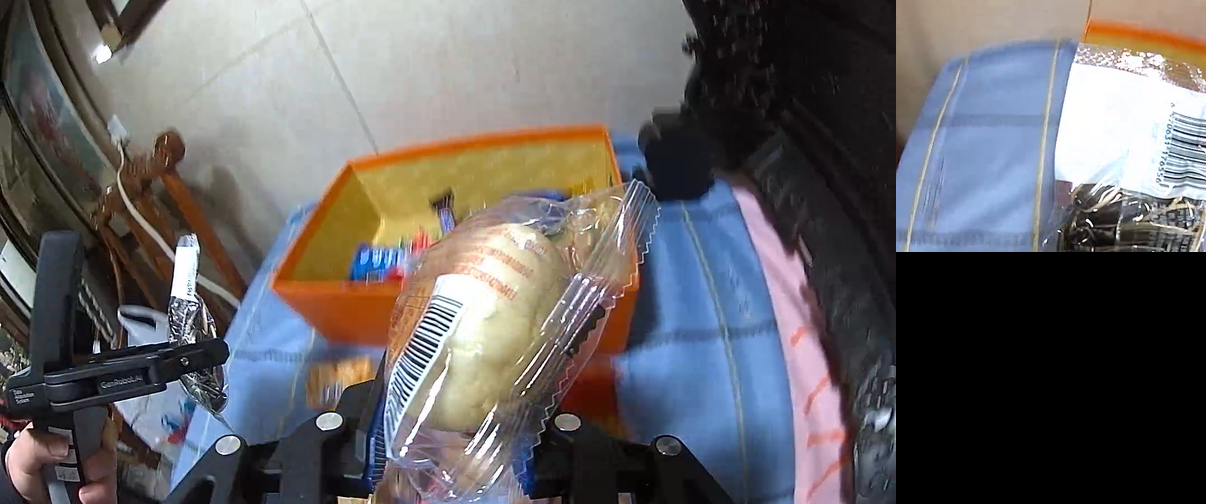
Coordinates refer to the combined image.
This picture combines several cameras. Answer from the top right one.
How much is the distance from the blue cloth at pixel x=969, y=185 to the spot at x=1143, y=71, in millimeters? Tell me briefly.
Approximately 286 mm.
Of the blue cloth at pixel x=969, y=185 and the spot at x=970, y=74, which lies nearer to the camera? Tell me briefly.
The blue cloth at pixel x=969, y=185 sits closer.
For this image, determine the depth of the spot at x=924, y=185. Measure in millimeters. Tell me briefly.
Roughly 327 mm from the viewpoint.
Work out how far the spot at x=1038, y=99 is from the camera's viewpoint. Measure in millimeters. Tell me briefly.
About 408 mm from the camera.
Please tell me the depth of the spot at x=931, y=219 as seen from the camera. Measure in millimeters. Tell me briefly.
Roughly 297 mm.
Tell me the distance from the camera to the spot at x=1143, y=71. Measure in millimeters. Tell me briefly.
82 mm.
